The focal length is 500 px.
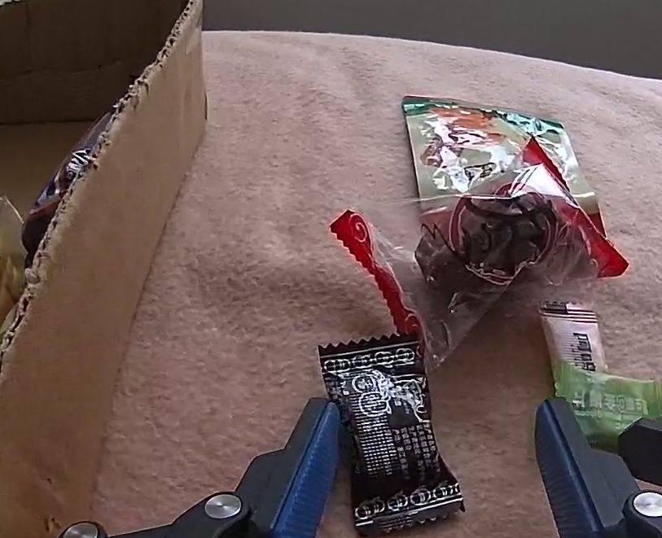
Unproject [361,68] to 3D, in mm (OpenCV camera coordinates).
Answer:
(12, -102, 243)

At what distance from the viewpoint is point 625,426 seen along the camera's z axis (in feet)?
0.40

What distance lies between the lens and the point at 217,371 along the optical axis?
0.14m

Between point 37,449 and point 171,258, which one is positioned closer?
point 37,449

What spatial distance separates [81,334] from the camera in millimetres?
102

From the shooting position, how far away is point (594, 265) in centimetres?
14.0

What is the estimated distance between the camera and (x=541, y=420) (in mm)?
106

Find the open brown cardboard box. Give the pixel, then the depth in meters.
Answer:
(123, 260), 0.127 meters

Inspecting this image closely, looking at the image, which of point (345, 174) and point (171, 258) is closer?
point (171, 258)

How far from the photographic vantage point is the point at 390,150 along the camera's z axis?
0.664ft

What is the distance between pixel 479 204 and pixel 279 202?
7.6 cm

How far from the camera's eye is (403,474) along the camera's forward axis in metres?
0.12

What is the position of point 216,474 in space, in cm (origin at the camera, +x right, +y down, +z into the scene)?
(-3.2, 5.3, 12.2)

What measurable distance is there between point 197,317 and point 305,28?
62.7 cm

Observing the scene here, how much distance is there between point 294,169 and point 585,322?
0.12 meters

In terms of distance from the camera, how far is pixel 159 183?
0.15 meters

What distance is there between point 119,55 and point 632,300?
22.7cm

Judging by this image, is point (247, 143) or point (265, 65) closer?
point (247, 143)

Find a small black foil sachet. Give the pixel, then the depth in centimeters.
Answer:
[391, 432], 12.1 centimeters
